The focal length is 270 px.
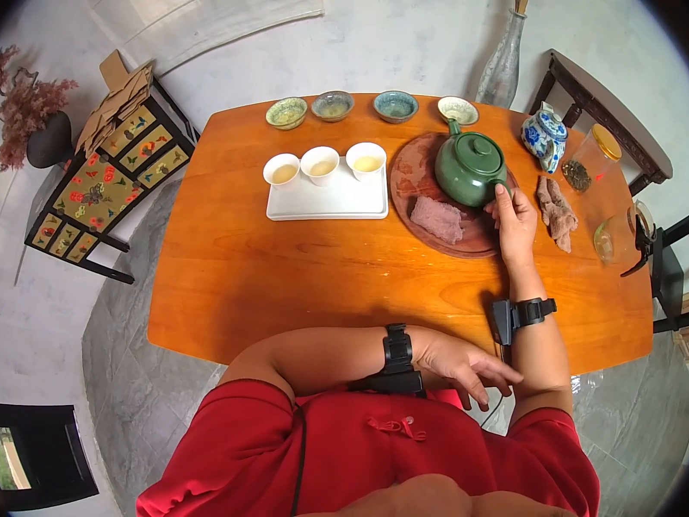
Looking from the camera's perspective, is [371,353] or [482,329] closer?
[371,353]

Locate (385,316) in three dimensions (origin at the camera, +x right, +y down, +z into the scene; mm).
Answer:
(60, 85, 380)

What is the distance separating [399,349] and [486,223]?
260mm

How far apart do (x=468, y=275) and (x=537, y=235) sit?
173 millimetres

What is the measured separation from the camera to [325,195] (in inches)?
17.05

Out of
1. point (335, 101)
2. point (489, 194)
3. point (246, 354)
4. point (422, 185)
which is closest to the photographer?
point (246, 354)

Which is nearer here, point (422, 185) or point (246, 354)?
point (246, 354)

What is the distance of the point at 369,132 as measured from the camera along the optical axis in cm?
48.9

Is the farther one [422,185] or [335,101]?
[335,101]

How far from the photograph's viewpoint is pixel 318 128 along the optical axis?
51.4 centimetres

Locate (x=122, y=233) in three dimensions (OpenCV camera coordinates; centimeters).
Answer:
(-154.6, -19.0, 136.8)

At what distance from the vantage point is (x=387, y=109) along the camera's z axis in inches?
19.04

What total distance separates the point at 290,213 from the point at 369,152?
0.545ft

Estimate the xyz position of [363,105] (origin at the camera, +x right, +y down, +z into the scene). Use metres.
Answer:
(0.043, -0.330, 0.504)

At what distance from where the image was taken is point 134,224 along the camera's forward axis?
1.393m

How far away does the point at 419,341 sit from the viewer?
0.310 m

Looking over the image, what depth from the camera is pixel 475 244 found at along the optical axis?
383mm

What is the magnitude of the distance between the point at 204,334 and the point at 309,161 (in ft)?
1.134

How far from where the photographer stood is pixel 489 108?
1.578ft

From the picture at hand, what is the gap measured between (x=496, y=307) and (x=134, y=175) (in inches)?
47.83

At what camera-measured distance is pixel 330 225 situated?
43.7 cm

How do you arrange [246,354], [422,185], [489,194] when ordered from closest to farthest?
[246,354] < [489,194] < [422,185]

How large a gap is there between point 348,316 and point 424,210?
0.628 feet
